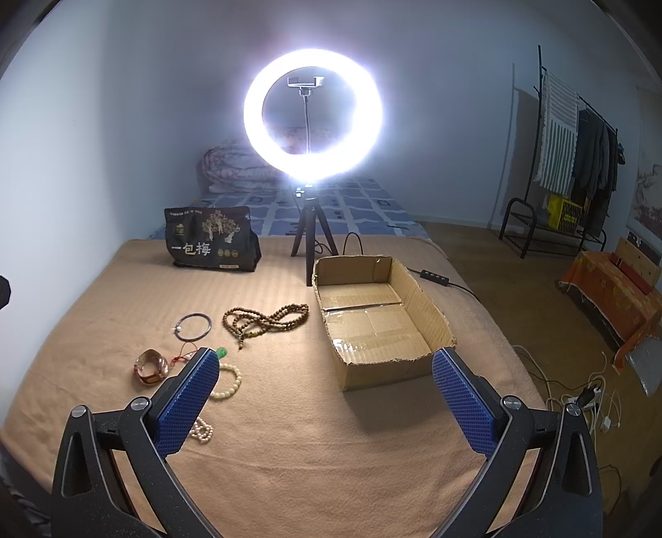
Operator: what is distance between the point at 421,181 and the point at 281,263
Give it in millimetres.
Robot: ~1521mm
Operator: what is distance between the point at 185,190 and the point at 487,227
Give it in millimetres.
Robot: ~2236mm
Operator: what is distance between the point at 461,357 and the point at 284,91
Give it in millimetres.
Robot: ~569mm
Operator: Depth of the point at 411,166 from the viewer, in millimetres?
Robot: ~1634mm
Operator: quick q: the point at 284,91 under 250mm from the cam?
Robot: nope
